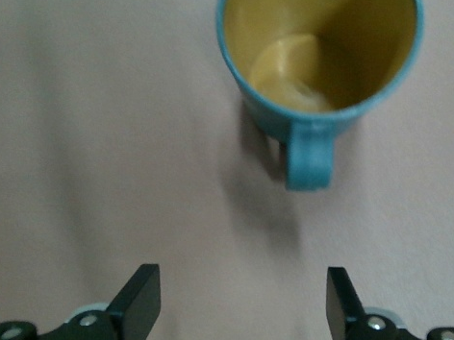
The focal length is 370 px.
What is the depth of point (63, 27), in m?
0.250
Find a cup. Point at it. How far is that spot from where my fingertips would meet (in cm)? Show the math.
Where the fingertips would meet: at (243, 293), depth ≈ 16.4 cm
Cup: at (319, 16), depth ≈ 21.7 cm
Forward = object depth - fingertip depth = 21.7 - 16.4 = 5.3 cm
Right of the fingertips ≈ 4.1 cm
Down from the fingertips ≈ -14.2 cm
Straight-line distance = sqrt(forward^2 + right^2 + down^2) = sqrt(5.3^2 + 4.1^2 + (-14.2)^2) = 15.7 cm
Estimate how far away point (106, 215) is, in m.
0.232
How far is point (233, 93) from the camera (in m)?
0.241
